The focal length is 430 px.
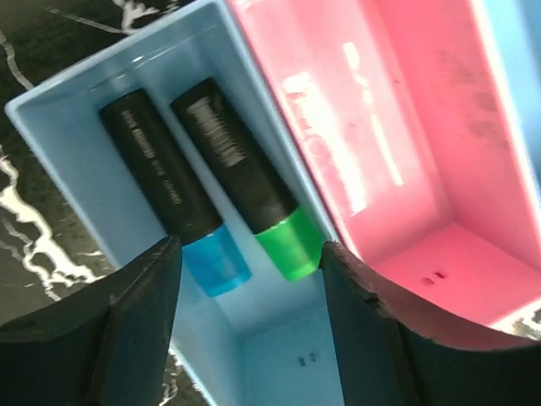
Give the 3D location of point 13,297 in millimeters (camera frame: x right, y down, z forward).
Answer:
(-132, 48, 214)

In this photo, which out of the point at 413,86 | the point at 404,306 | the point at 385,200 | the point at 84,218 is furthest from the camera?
the point at 385,200

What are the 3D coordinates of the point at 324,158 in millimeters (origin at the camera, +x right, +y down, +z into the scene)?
(28, -23, 220)

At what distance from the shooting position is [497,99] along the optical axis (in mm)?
154

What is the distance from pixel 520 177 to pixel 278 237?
10.3 centimetres

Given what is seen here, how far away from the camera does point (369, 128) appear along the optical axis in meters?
0.22

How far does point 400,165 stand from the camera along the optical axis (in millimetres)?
228

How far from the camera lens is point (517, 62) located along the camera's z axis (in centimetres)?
22.3

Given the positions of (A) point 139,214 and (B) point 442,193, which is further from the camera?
(B) point 442,193

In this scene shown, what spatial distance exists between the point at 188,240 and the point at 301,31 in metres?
0.11

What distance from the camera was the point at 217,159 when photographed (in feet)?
0.63

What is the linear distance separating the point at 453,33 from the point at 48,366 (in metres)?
0.17

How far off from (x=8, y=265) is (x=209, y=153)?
118mm

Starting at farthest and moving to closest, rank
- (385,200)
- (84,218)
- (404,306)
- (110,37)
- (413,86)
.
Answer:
(385,200), (413,86), (110,37), (84,218), (404,306)

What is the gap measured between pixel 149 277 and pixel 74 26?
0.452ft

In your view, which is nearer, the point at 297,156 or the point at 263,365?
the point at 297,156

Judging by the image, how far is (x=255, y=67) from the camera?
0.440 ft

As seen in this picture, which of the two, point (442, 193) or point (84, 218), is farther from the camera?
point (442, 193)

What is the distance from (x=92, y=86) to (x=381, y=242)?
0.17 metres

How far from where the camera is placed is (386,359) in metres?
0.08

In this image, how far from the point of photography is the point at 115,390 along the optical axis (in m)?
0.08

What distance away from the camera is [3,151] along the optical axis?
0.19 meters

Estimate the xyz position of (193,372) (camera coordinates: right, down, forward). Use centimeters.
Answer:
(-3.0, 6.7, 16.7)
